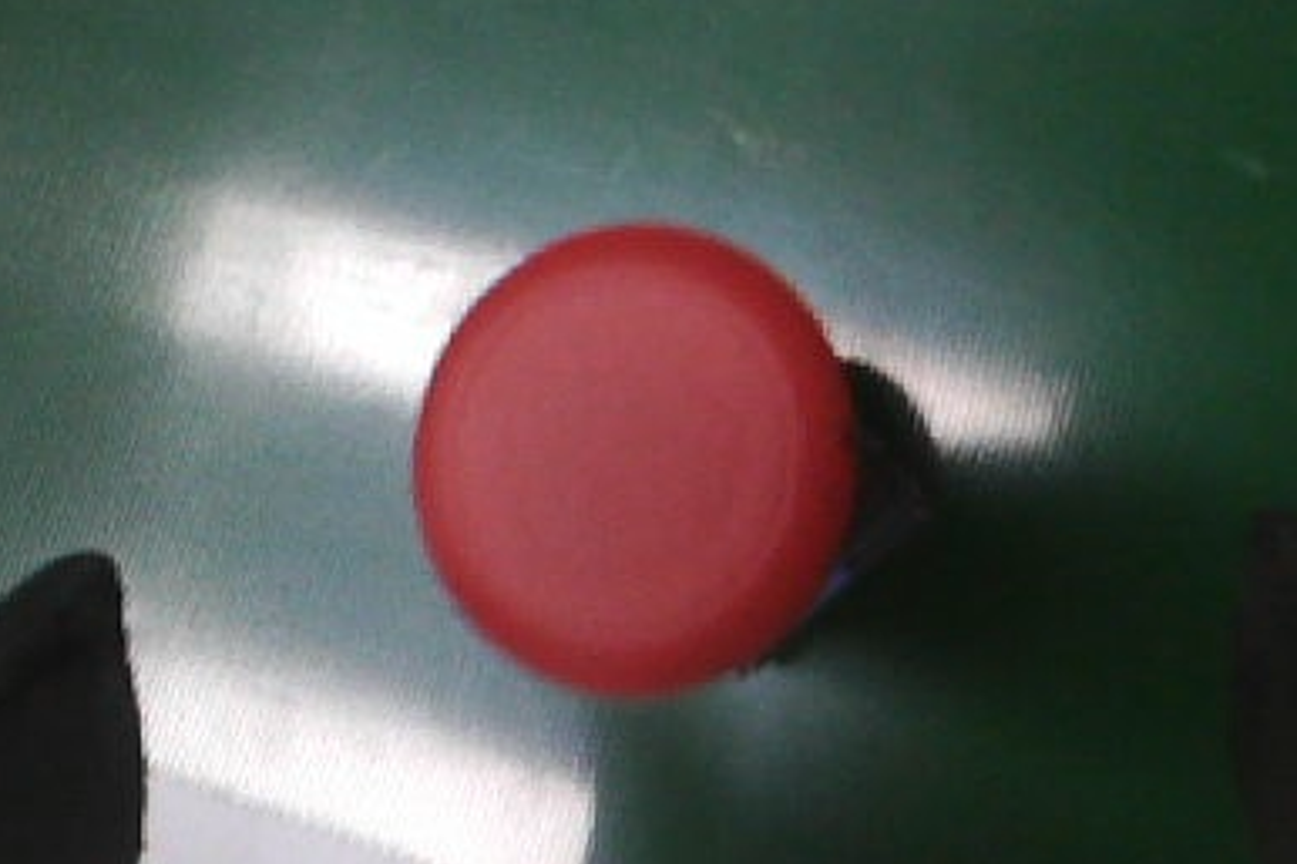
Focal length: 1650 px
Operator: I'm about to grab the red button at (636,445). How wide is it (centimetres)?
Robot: About 3.0 centimetres
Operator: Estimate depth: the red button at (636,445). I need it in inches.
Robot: About 4.3 inches
